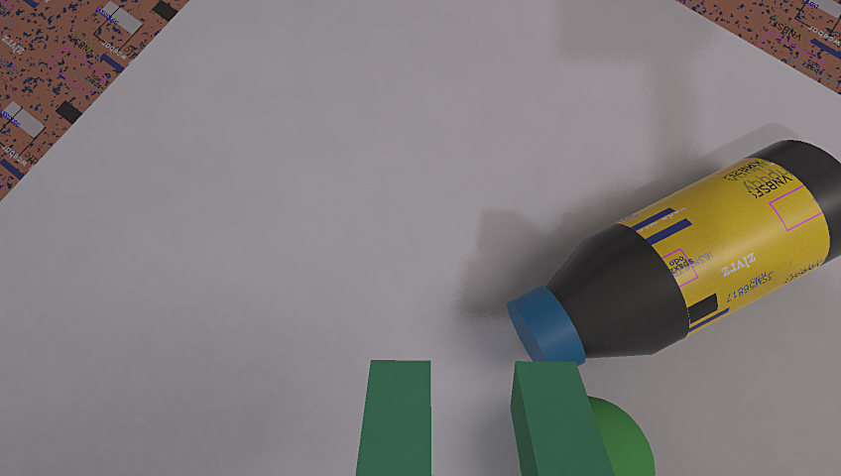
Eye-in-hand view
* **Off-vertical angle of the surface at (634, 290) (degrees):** 68°
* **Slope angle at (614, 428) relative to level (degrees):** 39°
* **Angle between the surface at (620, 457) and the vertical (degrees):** 69°
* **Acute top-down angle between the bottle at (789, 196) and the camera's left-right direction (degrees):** 26°
